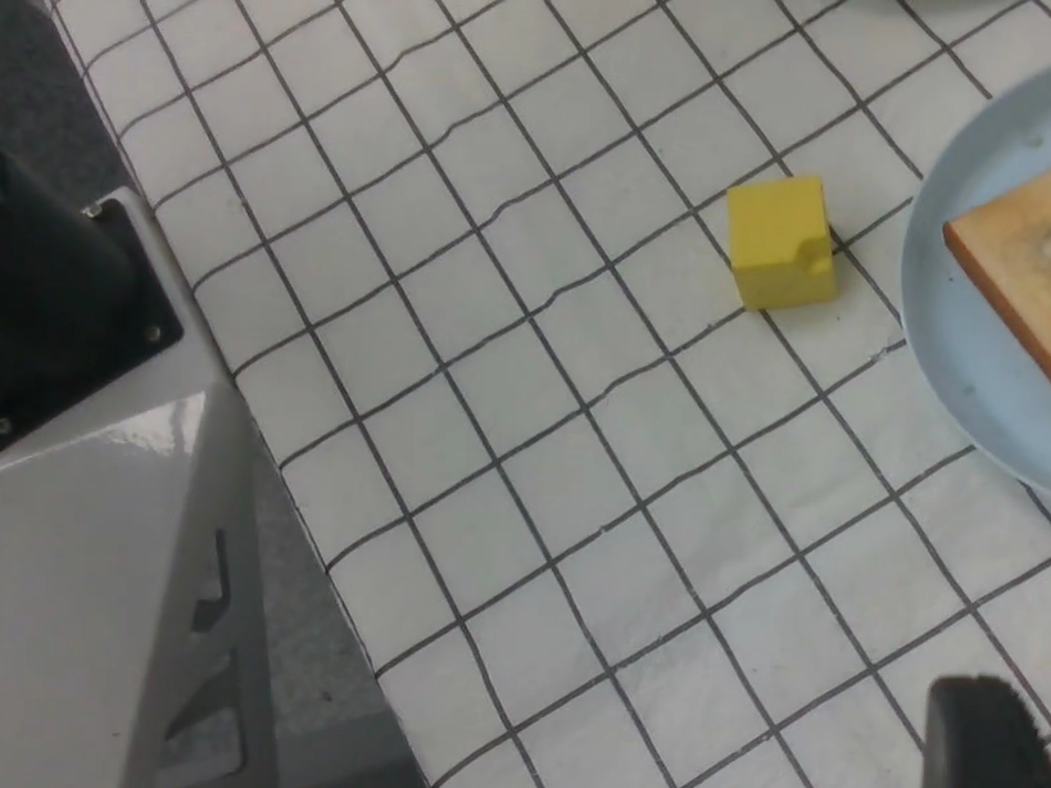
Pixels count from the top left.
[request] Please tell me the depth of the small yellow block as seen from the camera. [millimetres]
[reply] around 423 mm
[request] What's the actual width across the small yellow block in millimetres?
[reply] around 35 mm
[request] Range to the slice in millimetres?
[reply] around 417 mm
